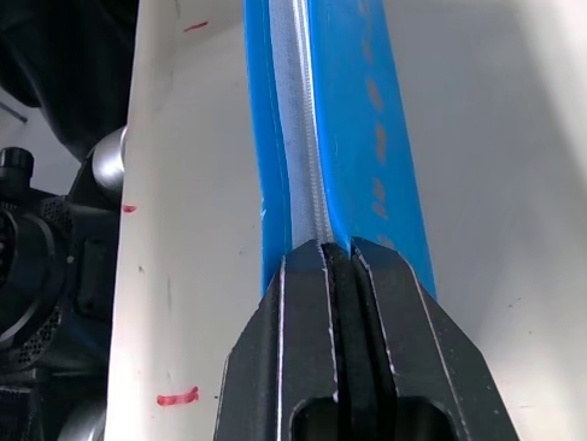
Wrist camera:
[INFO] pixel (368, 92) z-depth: 13.9 centimeters.
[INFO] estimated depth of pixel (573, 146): 15.4 centimeters.
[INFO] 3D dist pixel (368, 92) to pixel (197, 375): 12.5 centimeters.
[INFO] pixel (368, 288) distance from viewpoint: 7.2 centimeters.
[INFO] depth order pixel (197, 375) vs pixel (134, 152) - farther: Pixel (134, 152).
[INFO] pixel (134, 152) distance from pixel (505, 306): 19.0 centimeters.
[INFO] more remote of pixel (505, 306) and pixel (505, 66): Pixel (505, 66).
